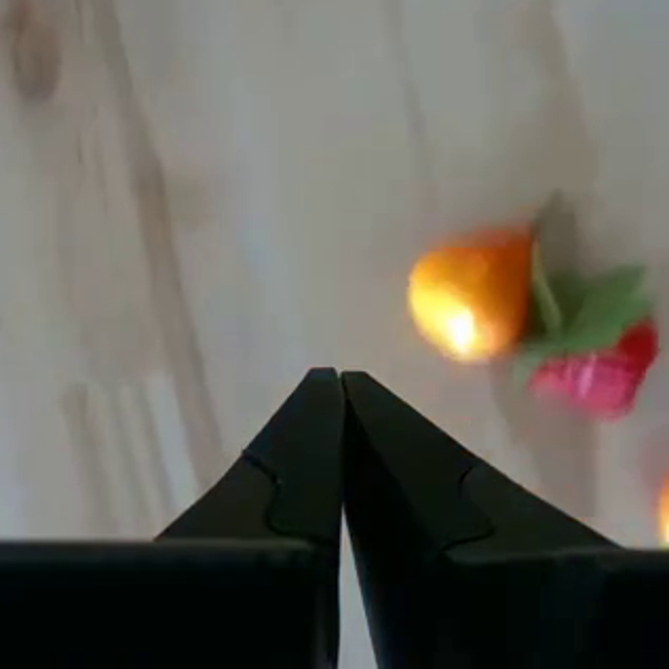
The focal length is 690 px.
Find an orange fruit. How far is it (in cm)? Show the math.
Location: (473, 275)
Edges: (470, 237), (470, 361)
Size in the image = 361 − 237 = 124 px
True size ≈ 3.2 cm
Distance = focal length × true size / size in the image = 690 × 3.2 / 124 = 17.8 cm
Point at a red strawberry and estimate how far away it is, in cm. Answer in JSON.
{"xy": [596, 376], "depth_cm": 16.4}
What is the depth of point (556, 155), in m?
0.188
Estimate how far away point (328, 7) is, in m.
0.200
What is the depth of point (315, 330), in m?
0.203
